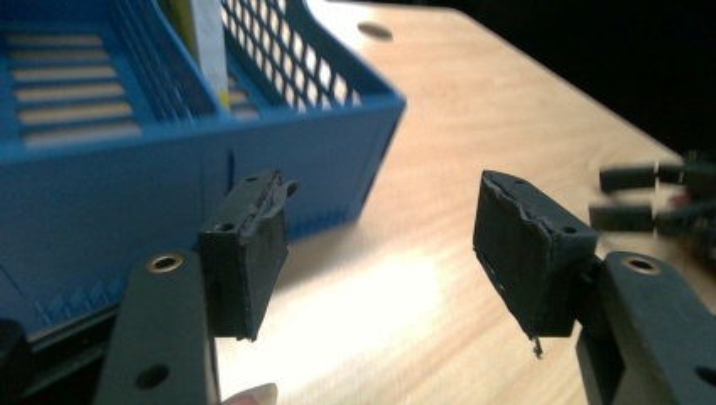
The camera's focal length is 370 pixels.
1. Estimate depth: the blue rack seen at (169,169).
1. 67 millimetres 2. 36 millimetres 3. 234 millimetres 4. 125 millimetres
4
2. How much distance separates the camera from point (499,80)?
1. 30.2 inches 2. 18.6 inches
2
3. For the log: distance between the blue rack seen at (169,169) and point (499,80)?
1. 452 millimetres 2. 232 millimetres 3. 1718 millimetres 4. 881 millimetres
1
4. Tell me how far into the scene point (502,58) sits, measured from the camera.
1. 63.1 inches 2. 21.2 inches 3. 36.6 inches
2
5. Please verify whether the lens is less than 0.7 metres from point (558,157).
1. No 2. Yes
2
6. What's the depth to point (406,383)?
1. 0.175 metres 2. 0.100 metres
1
